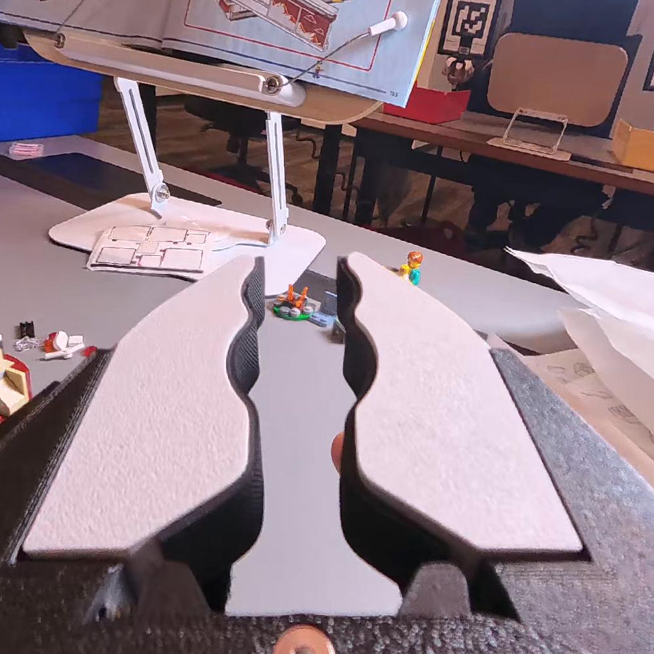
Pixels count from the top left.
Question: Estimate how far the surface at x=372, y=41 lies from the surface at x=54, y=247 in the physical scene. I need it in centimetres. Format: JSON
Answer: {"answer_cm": 30.6}

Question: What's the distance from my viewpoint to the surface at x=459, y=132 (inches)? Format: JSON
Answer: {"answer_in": 63.5}

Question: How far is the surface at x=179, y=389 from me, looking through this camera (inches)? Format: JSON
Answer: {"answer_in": 3.4}

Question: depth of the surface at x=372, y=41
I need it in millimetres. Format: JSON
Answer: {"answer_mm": 328}

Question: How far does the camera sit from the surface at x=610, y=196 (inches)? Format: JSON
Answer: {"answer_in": 58.9}

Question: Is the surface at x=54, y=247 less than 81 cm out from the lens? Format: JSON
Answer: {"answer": true}

